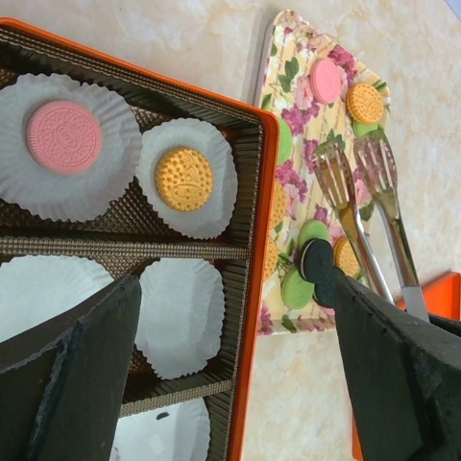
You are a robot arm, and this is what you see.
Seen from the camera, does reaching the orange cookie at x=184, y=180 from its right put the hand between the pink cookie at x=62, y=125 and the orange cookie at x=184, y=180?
no
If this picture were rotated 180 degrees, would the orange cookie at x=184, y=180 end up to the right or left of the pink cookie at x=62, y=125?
left
